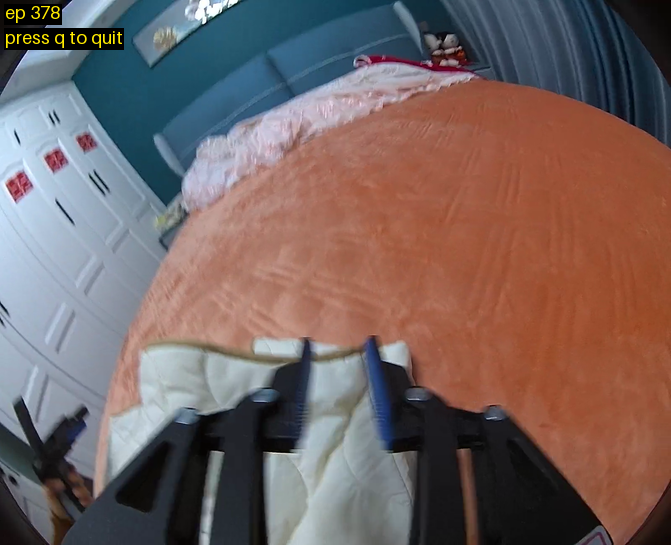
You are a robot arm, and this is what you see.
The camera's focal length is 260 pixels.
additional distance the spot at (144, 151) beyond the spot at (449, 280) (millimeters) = 1204
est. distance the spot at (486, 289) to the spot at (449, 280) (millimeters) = 44
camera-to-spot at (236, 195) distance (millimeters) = 1052
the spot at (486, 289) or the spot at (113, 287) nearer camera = spot at (486, 289)
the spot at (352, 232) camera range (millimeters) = 414
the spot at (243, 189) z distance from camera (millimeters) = 1054
